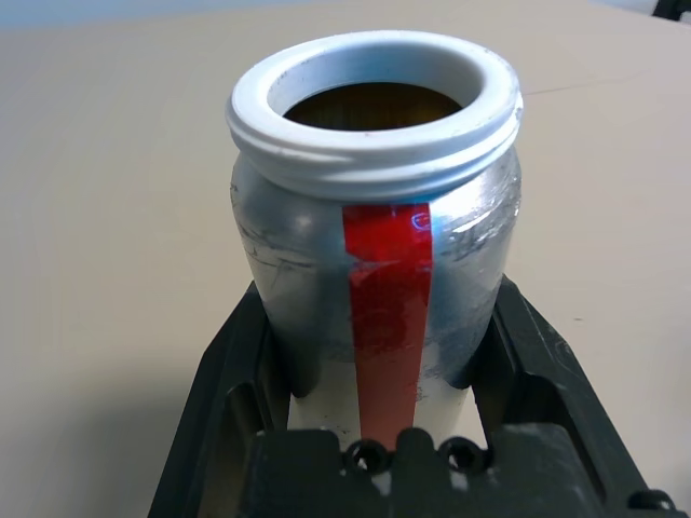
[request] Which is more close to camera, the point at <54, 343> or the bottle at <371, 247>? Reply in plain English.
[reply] The bottle at <371, 247>, by the look of it.
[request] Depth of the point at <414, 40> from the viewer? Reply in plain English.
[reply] Somewhere near 82 mm.
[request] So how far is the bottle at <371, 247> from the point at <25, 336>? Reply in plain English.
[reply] Roughly 200 mm.
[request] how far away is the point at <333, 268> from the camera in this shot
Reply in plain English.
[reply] I'd estimate 67 mm.
